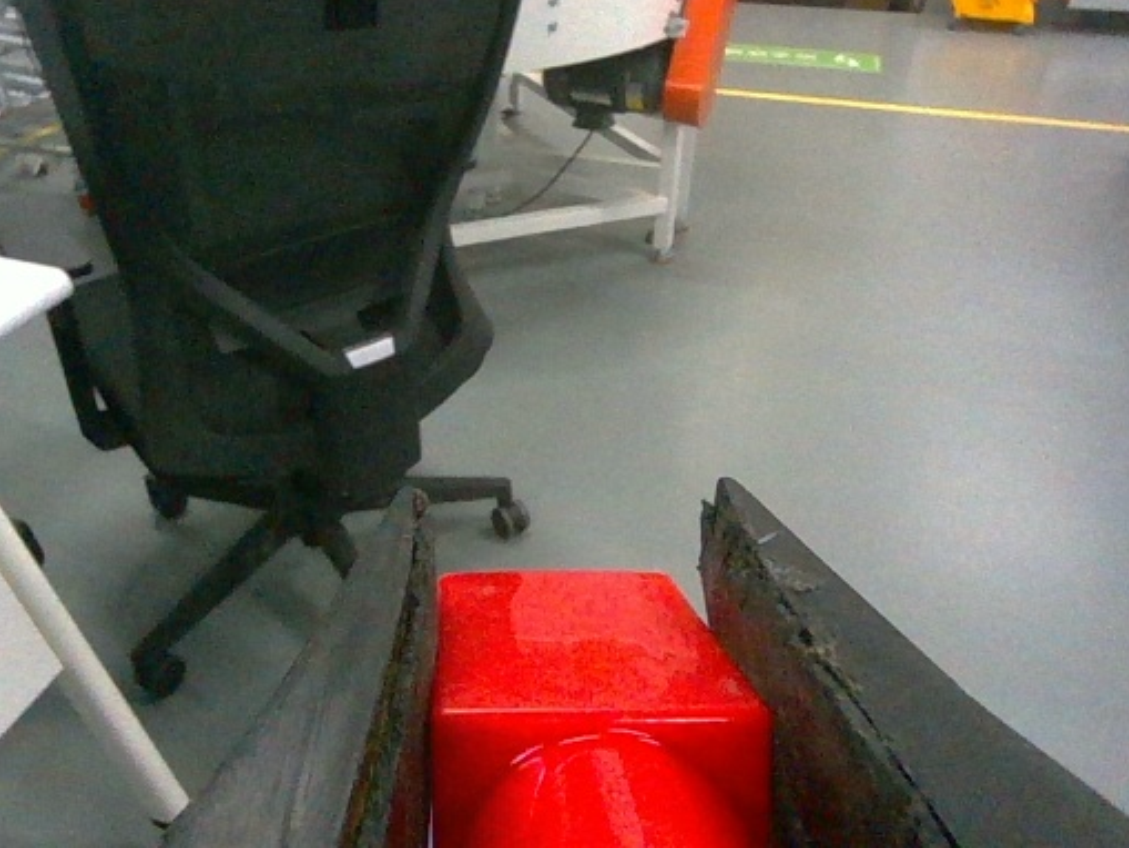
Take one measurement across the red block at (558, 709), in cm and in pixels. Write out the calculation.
Physical span ≈ 3.0 cm
Opposite edges: (433, 709), (766, 709)
Span in the image = 766 − 433 = 333 px
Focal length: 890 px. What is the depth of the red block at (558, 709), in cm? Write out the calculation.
Depth = focal length × physical span / span in the image = 890 × 3.0 / 333 = 8.0 cm
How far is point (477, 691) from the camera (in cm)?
8.1
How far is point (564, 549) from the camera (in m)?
1.468
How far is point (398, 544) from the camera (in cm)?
8.7
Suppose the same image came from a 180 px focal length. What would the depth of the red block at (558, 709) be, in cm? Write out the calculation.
Depth = focal length × physical span / span in the image = 180 × 3.0 / 333 = 1.6 cm
